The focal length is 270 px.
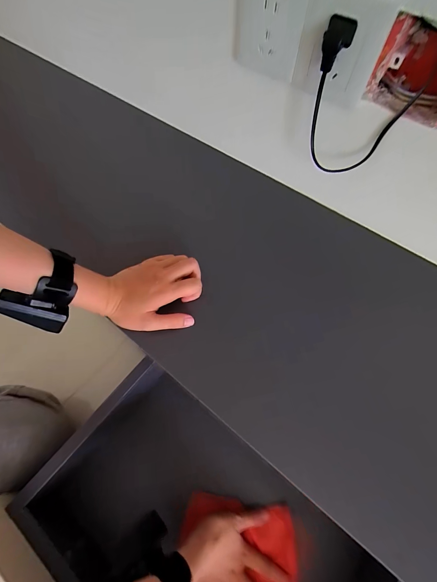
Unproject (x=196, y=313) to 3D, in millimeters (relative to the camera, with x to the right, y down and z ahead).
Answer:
(-51, 53, 623)

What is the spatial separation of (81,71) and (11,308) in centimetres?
54.8

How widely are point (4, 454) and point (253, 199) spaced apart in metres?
0.558

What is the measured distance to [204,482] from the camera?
17.72 inches

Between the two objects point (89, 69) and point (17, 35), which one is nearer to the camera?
point (89, 69)

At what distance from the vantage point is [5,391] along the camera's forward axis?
0.441m

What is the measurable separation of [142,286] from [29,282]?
0.112 m

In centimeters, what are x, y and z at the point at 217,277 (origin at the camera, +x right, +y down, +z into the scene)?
(-0.2, -3.0, 60.8)

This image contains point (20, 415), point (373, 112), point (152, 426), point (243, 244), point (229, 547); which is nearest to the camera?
point (373, 112)

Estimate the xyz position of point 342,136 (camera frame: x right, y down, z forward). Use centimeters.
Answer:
(16.5, -20.5, 35.7)

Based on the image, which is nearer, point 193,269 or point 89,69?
point 193,269

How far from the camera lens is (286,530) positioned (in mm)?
386

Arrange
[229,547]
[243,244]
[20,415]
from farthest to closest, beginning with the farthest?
[243,244], [20,415], [229,547]

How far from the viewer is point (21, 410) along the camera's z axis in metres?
0.421

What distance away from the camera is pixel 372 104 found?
316mm

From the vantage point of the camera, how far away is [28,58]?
0.677m

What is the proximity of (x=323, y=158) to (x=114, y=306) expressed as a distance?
0.353 meters

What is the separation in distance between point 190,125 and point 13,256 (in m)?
0.390

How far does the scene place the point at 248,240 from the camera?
0.555m

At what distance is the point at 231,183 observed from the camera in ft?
1.734

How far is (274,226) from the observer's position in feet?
1.689

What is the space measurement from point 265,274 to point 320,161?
241 millimetres
